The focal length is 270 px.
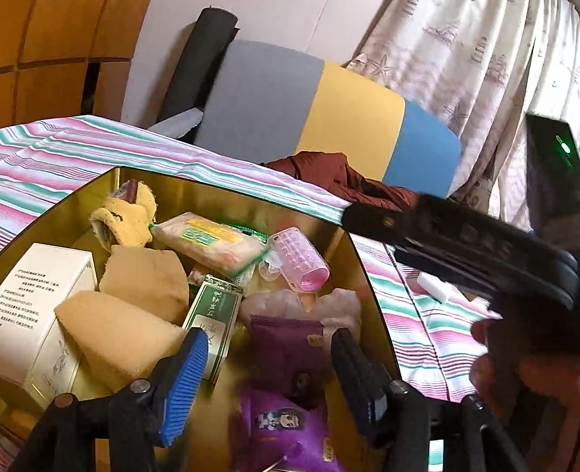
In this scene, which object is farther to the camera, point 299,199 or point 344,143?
point 344,143

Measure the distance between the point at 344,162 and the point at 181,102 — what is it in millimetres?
726

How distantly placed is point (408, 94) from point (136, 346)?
1.43m

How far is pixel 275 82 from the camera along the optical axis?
92.0cm

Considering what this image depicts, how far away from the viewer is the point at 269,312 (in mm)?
175

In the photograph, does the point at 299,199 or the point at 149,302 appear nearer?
the point at 149,302

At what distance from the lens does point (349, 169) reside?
0.73m

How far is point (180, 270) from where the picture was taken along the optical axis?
18.7 cm

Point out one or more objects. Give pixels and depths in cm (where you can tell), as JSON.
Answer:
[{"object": "yellow plush", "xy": [129, 216], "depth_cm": 20.7}, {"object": "white box", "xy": [31, 305]}, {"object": "gold tin", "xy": [355, 263], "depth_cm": 25.4}, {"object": "green packet", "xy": [213, 314], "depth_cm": 16.1}, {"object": "pink hair roller", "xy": [297, 261], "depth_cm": 25.6}]

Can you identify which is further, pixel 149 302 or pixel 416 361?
pixel 416 361

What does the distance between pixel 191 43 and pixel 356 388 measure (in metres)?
1.26

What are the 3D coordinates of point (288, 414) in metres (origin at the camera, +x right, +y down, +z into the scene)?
(0.001, 0.090, 0.118)

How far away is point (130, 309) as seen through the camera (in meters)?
0.11

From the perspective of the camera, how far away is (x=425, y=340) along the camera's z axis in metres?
0.26

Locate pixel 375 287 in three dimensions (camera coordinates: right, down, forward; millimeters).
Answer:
(105, 61, 316)

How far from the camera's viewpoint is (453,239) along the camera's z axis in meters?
0.09

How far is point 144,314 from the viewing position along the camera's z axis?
111 mm

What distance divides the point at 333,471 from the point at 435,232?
12.7cm
